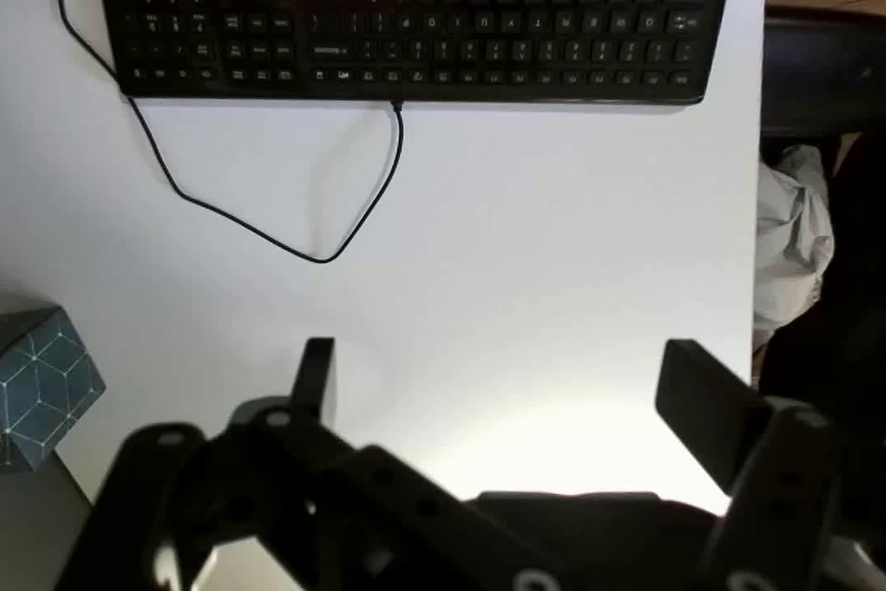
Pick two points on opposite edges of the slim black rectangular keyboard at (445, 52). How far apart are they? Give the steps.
Actual size ~ 44.8 cm
Edges: (113, 52), (713, 52)
Apparent size = 713 - 113 = 600 px
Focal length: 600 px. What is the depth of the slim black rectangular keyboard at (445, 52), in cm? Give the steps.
Depth = focal length * actual size / apparent size = 600 * 44.8 / 600 = 44.8 cm
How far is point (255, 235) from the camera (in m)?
0.57
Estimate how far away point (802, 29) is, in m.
0.50
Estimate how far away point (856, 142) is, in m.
0.70
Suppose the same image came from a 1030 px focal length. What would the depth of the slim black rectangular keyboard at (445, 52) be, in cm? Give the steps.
Depth = focal length * actual size / apparent size = 1030 * 44.8 / 600 = 76.9 cm
